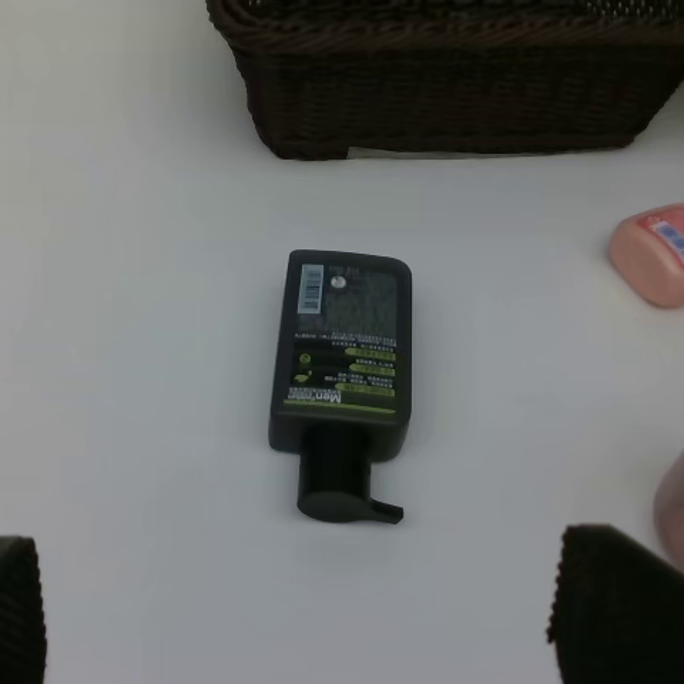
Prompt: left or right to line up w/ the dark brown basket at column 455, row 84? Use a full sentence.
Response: To grasp the dark brown basket at column 455, row 84, the jaws have to slide right.

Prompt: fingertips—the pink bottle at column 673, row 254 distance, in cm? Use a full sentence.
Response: Measured from the fingertips, the pink bottle at column 673, row 254 is 38.6 cm away.

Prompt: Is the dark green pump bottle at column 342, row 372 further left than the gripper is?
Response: No.

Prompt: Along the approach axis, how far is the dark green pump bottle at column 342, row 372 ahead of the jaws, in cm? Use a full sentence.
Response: Measured along the approach axis, the fingertips are short of the dark green pump bottle at column 342, row 372 by 25.9 cm.

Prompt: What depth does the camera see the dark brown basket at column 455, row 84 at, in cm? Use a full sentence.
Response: The camera sees the dark brown basket at column 455, row 84 at a depth of 47.2 cm.

